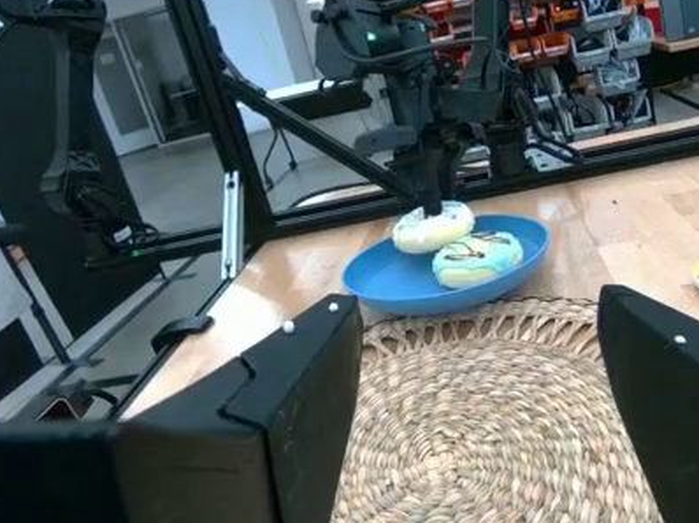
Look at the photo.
1. Should a planner that only sees the left half of the picture be able to grasp the donut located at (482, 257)?
No
2. Which way, left or right, should you tell someone standing in front of the camera and facing it to turn so the donut is straight ahead?
Left
